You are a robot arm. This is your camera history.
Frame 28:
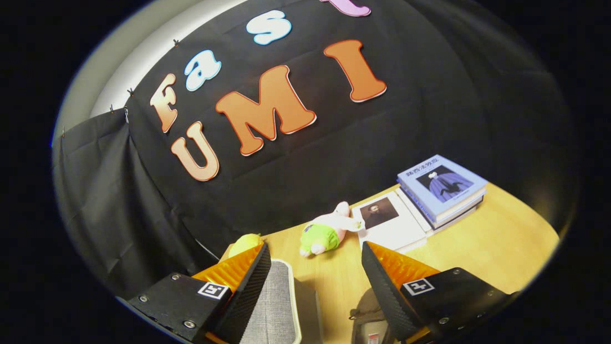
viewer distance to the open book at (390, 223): 17 inches.
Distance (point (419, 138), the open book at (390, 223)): 18 inches.
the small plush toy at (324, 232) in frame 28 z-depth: 17 inches.
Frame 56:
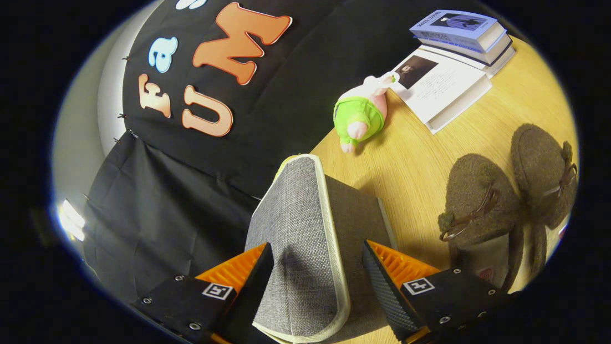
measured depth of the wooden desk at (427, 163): 9 inches.
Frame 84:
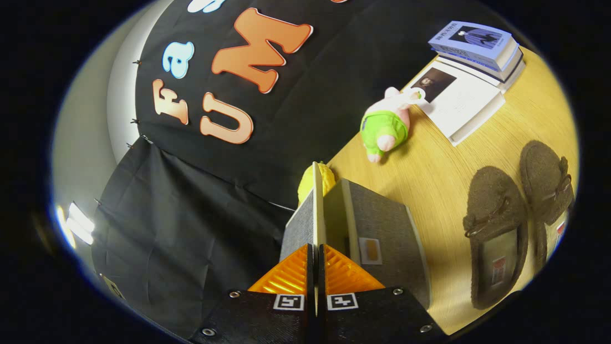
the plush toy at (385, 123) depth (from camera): 13 inches.
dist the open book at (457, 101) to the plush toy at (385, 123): 7 inches.
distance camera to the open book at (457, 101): 9 inches.
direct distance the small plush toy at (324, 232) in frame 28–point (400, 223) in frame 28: 8 inches.
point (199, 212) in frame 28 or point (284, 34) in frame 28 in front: Point (284, 34) in frame 28.
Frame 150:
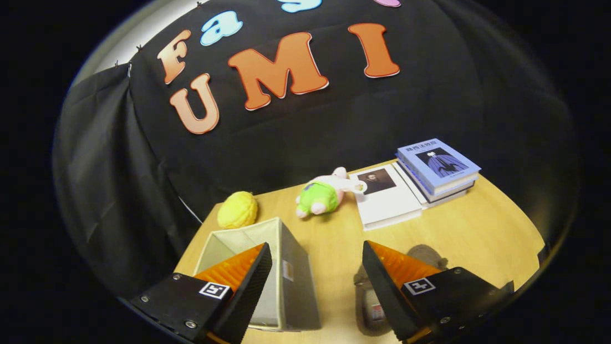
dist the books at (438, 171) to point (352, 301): 15 inches.
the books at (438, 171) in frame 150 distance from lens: 14 inches.
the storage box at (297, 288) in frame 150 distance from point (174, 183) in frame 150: 41 inches.
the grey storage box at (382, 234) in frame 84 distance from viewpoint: 8 inches.
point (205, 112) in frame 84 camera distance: 30 inches.
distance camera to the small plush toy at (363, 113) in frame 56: 13 inches.
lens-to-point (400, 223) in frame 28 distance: 16 inches.
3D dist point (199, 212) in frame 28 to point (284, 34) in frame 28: 44 inches.
